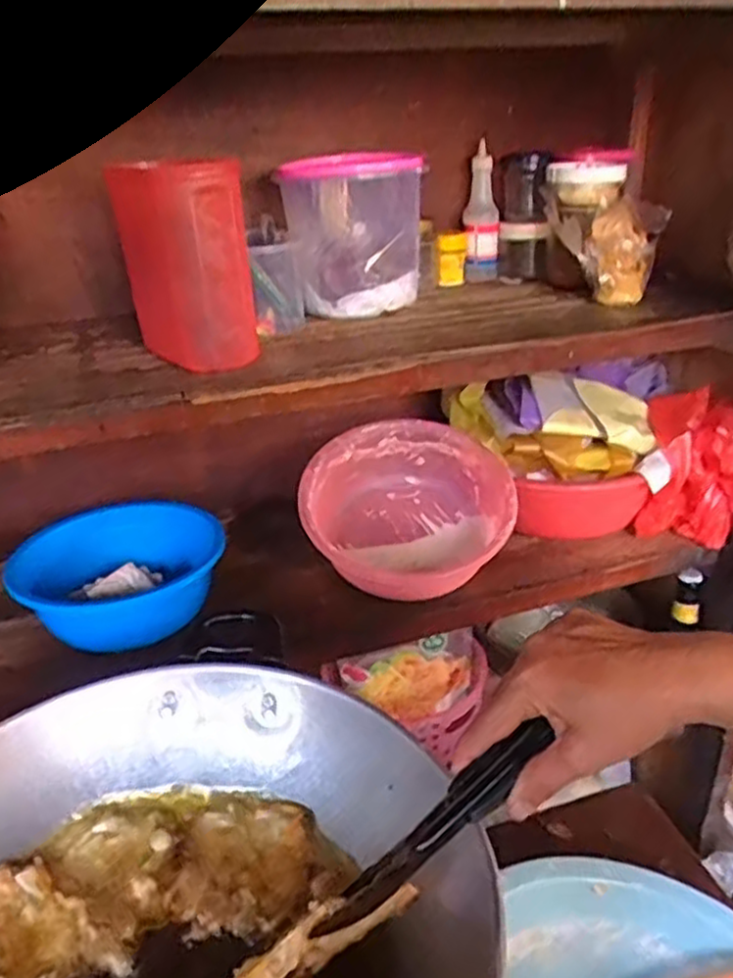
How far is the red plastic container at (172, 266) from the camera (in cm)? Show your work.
Edge pixels: (171, 161), (194, 372)
Real size ≈ 19.4 cm
Apparent size = √((194 - 171)² + (372 - 161)²) = 212 px
Focal length ≈ 750 px
Depth = focal length · real size / apparent size = 750 · 19.4 / 212 = 68.6 cm
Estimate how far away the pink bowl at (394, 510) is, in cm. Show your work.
Edge pixels: (298, 509), (517, 509)
Real size ≈ 25.8 cm
Apparent size = 517 - 298 = 219 px
Depth = focal length · real size / apparent size = 750 · 25.8 / 219 = 88.4 cm
